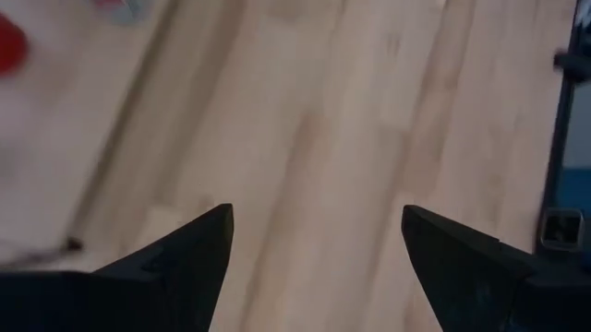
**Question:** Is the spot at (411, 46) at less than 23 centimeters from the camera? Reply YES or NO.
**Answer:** NO

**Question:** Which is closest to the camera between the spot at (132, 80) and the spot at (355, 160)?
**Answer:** The spot at (132, 80)

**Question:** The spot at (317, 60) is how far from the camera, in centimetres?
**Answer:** 38.3 centimeters

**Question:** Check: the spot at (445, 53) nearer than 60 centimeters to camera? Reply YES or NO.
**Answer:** YES

